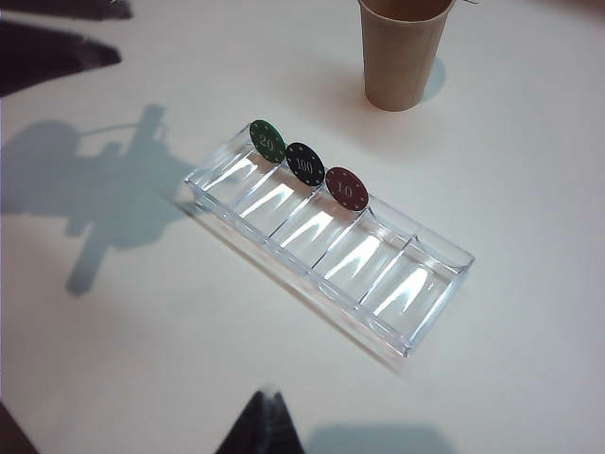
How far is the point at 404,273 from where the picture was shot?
0.302 metres

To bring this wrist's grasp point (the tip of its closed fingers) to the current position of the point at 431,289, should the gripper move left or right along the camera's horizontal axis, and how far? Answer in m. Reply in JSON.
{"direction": "right", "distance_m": 0.094}

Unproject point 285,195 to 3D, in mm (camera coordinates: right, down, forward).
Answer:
(-19, -24, 346)

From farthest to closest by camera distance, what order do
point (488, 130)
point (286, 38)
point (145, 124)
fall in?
point (286, 38) > point (145, 124) > point (488, 130)

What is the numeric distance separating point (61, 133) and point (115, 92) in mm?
66

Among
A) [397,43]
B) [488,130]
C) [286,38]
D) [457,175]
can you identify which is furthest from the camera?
[286,38]

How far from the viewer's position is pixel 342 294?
29.7cm

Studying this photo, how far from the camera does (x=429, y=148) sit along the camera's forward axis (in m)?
0.361

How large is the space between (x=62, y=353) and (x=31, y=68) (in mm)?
190

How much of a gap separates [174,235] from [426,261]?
19.1cm

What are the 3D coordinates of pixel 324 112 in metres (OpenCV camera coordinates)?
(0.015, -0.104, 0.392)

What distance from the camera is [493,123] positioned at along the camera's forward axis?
370 mm

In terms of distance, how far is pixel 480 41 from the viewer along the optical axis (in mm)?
427

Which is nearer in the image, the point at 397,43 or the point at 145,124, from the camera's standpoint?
the point at 397,43

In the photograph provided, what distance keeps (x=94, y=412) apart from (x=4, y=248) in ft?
0.532

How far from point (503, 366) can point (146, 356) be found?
0.747 ft

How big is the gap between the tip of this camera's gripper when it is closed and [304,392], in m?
0.183

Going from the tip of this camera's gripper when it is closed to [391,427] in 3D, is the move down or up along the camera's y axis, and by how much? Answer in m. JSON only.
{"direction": "down", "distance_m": 0.081}

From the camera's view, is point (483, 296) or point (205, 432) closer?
point (205, 432)

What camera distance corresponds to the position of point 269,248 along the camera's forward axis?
32.0 cm

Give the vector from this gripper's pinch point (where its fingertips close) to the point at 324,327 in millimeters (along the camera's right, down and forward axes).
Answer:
(20, 31, 191)

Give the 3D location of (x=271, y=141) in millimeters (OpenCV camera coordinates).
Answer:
(-29, -67, 343)

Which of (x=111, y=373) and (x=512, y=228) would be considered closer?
(x=111, y=373)

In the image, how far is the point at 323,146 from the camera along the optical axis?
37.1 cm

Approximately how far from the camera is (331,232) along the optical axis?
0.324 m

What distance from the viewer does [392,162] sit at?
356 millimetres

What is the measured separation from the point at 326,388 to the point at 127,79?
0.358 m
